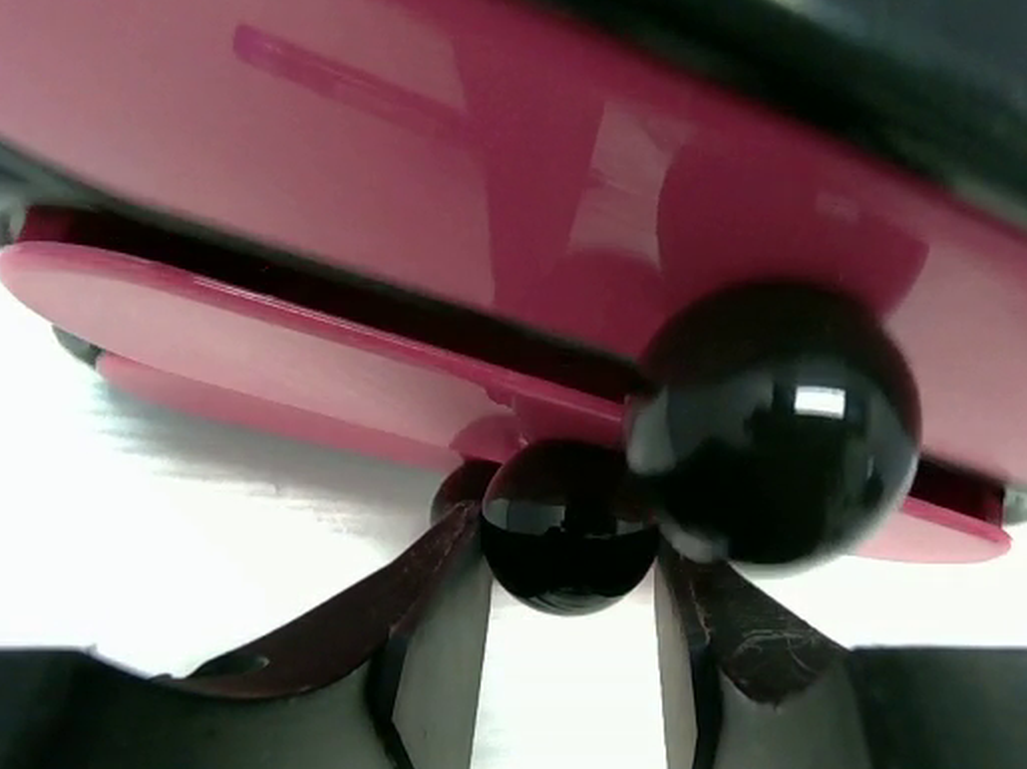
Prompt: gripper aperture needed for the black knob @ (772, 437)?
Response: Approx. 1.2 inches.

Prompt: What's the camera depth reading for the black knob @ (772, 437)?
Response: Approx. 2.9 inches.

